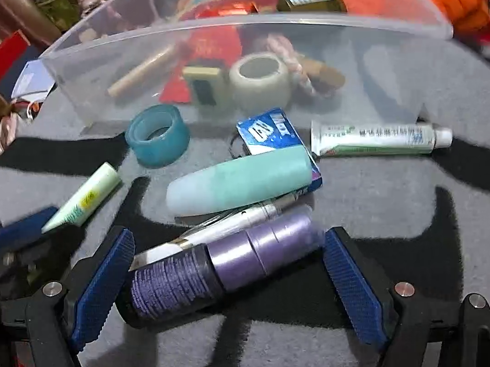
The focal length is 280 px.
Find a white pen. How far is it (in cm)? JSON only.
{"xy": [232, 221], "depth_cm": 12.6}
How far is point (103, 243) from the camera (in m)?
0.097
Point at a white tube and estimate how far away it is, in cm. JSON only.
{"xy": [378, 137], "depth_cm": 13.4}
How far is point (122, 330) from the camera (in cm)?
10.9
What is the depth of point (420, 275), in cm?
9.5
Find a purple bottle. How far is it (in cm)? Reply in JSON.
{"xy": [223, 267], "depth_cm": 10.2}
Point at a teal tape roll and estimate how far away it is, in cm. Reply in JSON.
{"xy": [159, 137], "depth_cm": 16.4}
